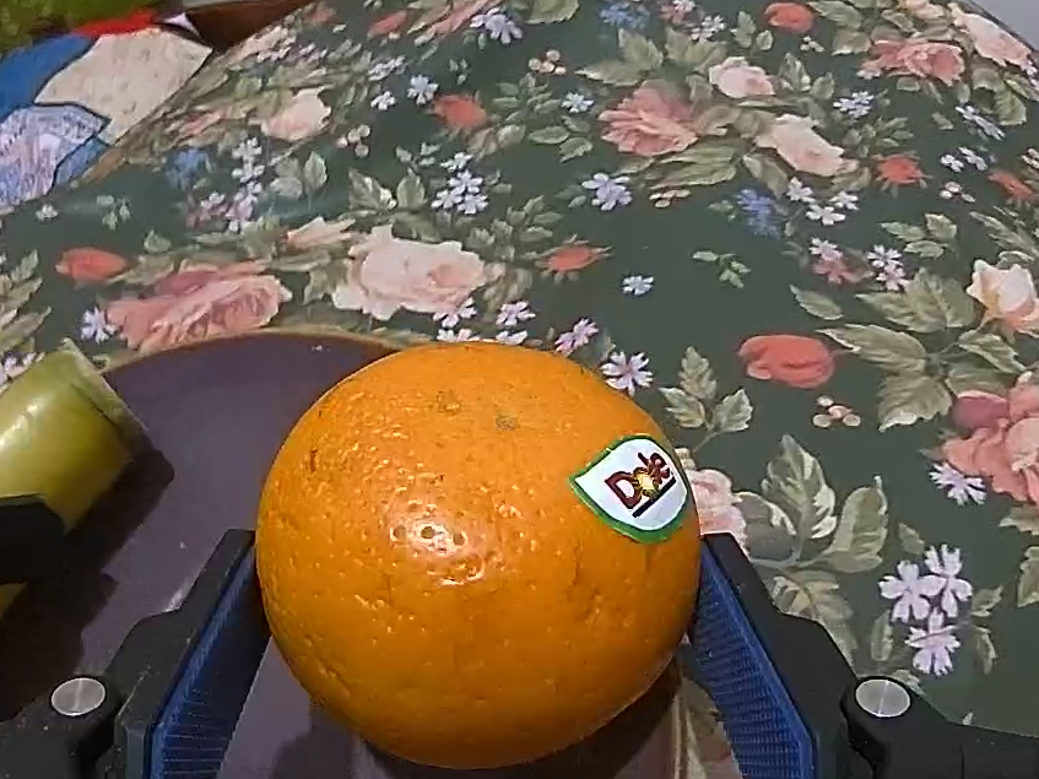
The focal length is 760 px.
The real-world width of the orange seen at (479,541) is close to 60 mm.
